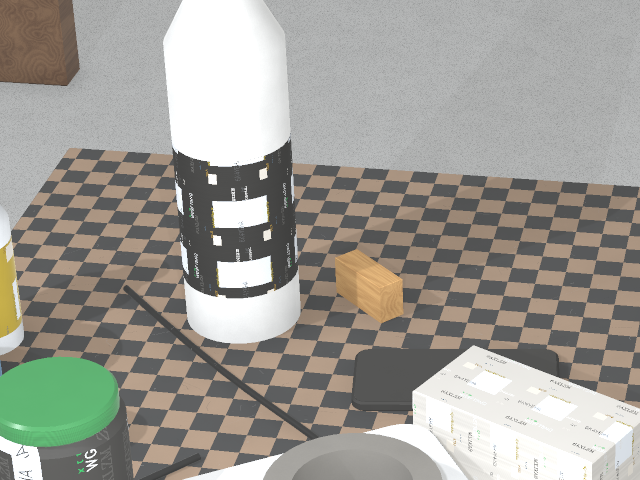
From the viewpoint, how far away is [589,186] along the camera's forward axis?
6.009ft

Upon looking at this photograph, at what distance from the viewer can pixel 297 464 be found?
4.453 feet

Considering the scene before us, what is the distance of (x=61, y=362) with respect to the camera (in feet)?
4.539

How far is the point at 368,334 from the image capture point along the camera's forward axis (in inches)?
64.78

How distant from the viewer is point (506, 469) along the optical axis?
1410mm

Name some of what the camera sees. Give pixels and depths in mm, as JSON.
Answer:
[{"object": "block", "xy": [369, 286], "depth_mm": 1654}]

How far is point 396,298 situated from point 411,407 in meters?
0.130

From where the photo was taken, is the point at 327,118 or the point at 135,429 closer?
the point at 135,429

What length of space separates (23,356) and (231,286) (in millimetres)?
168

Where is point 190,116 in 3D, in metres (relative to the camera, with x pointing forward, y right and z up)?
(1.556, -0.093, 0.088)

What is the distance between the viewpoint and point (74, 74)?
391.9 centimetres

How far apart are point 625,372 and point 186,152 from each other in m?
0.358

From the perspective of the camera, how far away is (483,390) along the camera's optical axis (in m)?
1.433

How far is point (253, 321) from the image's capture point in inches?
64.32

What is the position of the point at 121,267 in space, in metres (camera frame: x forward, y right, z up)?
(1.749, -0.160, -0.022)

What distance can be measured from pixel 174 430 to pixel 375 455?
227mm

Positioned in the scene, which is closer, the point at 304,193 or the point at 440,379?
the point at 440,379

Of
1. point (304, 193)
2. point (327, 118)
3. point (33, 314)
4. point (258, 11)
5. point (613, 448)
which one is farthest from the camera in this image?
point (327, 118)
